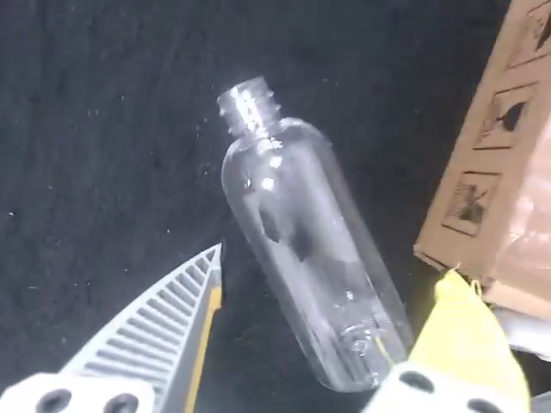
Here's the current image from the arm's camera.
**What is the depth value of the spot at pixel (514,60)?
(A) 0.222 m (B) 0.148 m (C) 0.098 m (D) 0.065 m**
(B)

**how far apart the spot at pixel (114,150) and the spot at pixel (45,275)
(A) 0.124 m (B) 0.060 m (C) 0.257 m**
(B)

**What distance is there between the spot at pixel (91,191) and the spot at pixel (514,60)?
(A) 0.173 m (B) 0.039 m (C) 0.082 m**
(A)

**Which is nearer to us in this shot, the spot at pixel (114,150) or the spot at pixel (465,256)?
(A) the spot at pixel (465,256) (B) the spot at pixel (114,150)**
(A)

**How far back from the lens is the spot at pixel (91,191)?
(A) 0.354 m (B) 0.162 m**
(B)

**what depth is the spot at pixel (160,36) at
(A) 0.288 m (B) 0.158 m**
(B)

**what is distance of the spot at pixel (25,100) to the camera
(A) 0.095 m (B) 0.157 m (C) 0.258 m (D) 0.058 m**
(B)

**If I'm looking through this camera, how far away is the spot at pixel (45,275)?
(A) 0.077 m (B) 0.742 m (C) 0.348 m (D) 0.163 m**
(D)

